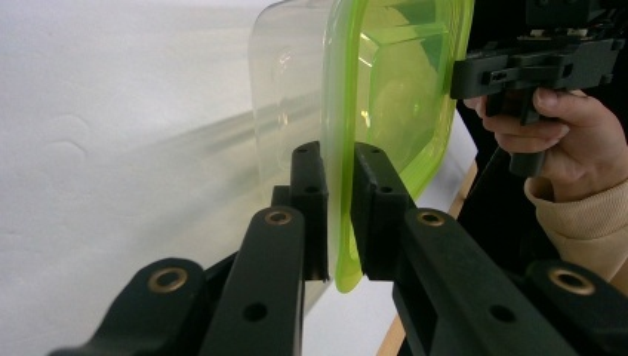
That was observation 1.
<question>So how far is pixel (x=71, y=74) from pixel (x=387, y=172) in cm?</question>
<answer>around 12.3 cm</answer>
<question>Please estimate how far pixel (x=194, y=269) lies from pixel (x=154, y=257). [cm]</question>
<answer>around 6.9 cm</answer>
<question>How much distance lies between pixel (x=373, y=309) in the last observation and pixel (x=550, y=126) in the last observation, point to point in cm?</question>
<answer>around 18.7 cm</answer>
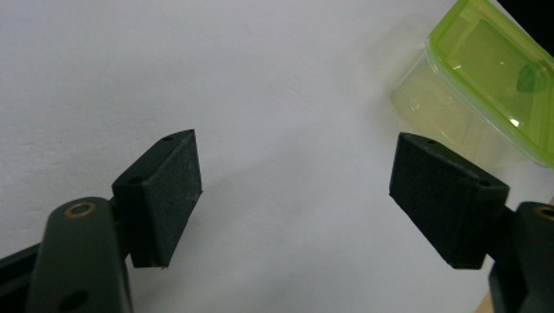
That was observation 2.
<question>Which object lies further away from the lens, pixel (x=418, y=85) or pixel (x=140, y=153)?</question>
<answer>pixel (x=418, y=85)</answer>
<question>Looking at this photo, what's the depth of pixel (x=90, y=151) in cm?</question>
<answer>around 11.5 cm</answer>
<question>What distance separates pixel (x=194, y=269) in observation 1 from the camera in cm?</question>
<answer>around 6.1 cm</answer>
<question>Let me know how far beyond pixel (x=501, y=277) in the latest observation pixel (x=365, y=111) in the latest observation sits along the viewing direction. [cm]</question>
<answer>around 12.9 cm</answer>
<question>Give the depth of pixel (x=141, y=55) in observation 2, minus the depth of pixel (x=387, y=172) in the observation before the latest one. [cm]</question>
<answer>5.3 cm</answer>
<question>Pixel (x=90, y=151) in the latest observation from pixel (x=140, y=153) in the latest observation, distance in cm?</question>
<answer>around 1.8 cm</answer>
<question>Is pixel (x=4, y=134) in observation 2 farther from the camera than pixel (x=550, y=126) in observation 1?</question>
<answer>no</answer>
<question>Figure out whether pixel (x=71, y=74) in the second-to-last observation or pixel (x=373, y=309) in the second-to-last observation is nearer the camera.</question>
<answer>pixel (x=71, y=74) in the second-to-last observation</answer>
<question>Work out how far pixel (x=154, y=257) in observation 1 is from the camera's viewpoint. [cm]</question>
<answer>around 11.9 cm</answer>
